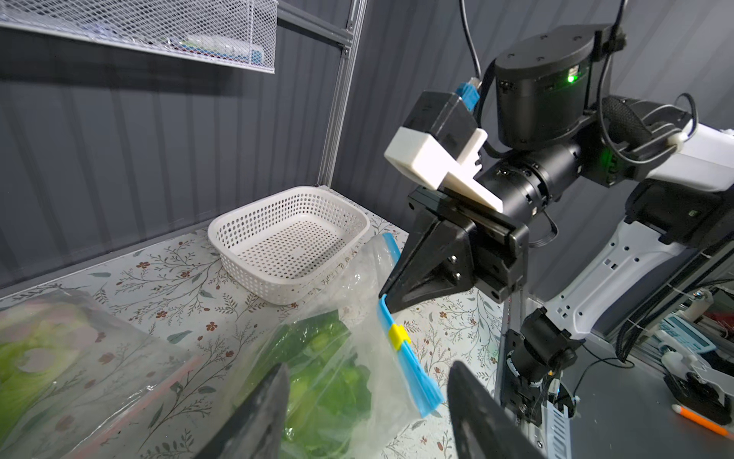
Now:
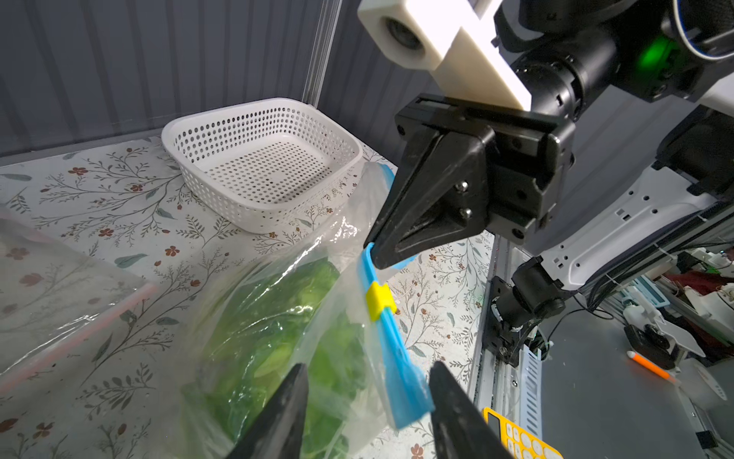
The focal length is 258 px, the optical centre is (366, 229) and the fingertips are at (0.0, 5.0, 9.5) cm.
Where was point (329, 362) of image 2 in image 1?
[339, 396]
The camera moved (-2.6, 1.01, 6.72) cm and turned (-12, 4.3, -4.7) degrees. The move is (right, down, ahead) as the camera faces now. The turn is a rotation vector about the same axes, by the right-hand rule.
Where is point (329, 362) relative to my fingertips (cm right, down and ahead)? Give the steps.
Same point in image 1: (339, 396)
Lens distortion: small, but non-square pixels can throw off triangulation
Depth ≈ 10.6 cm
Right of the camera ≈ -1.5 cm
Down from the camera ≈ 5.1 cm
From the fingertips = (right, down, depth) - fingertips = (-1.5, 5.1, 10.6) - (0.0, 5.0, 9.5) = (-1.5, 0.1, 1.1) cm
Between the fingers? maybe
